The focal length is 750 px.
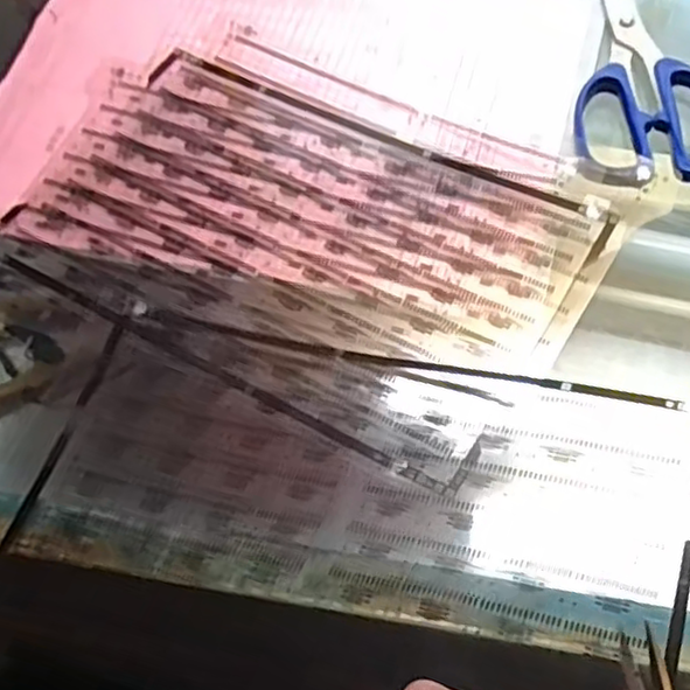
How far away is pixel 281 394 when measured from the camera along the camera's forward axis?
0.330 m

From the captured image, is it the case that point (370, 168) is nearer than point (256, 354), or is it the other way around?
point (256, 354)

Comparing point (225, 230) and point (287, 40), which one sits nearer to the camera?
point (225, 230)

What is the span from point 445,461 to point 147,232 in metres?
0.186

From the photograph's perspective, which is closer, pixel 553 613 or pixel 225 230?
pixel 553 613

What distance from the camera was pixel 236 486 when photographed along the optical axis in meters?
0.308

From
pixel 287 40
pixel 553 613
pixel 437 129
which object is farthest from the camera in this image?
pixel 287 40

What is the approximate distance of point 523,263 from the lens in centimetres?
33.9

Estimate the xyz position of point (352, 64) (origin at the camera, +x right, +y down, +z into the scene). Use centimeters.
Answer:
(0.9, -14.3, 43.3)

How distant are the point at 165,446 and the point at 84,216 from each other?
0.135m

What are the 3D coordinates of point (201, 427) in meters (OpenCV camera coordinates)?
(-0.057, 0.037, 0.326)

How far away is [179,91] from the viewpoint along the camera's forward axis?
0.440m

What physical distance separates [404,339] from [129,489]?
129 mm

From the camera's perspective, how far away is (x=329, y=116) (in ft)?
1.354

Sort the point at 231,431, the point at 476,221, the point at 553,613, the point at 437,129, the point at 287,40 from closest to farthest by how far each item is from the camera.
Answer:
1. the point at 553,613
2. the point at 231,431
3. the point at 476,221
4. the point at 437,129
5. the point at 287,40

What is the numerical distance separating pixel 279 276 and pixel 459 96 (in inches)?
5.31

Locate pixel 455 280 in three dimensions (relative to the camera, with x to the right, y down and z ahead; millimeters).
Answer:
(52, -27, 343)

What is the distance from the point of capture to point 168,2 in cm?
47.9

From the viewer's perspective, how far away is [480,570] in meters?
0.248

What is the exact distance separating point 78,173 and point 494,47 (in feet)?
0.720

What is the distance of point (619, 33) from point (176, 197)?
0.240m

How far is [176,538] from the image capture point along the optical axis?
0.308 meters

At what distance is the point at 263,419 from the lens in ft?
1.061
